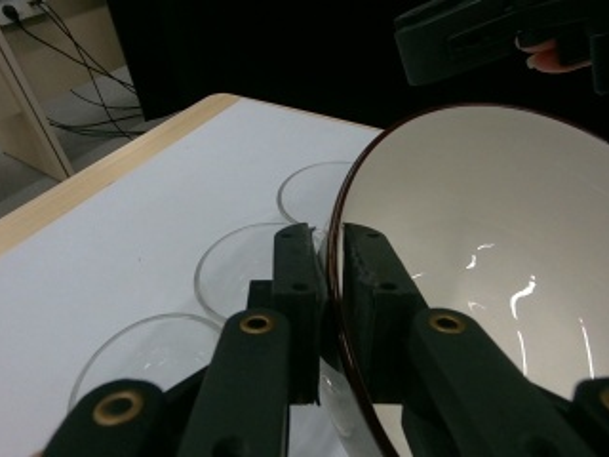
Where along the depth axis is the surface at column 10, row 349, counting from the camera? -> The surface at column 10, row 349 sits about 11.5 in away.
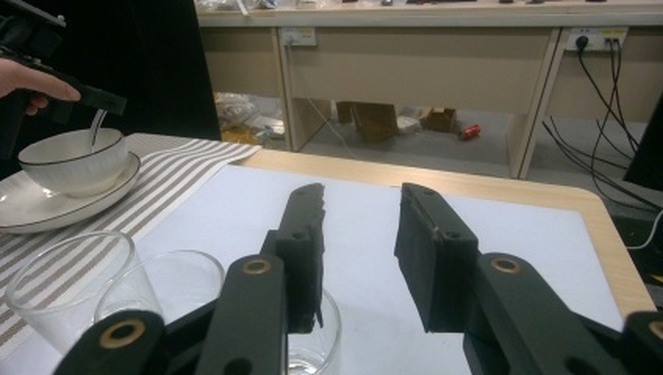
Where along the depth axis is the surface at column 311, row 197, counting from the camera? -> The surface at column 311, row 197 sits about 3.8 in away.
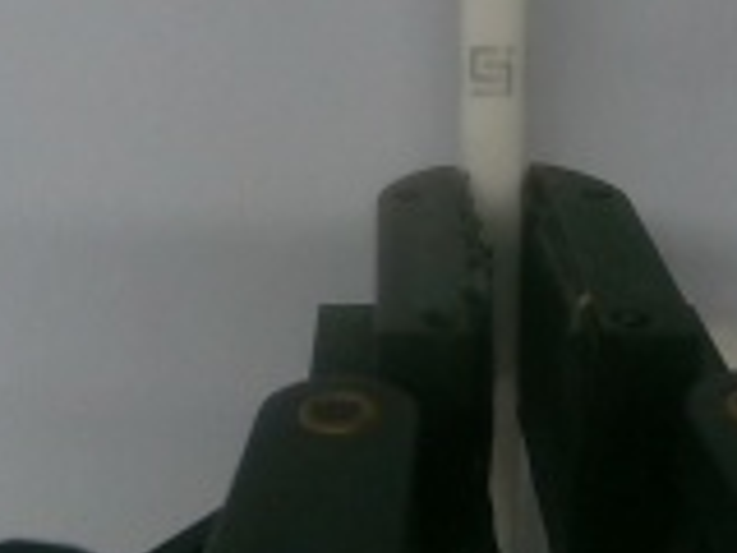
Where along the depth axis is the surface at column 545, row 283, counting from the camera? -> The surface at column 545, row 283 sits about 3.3 in away.
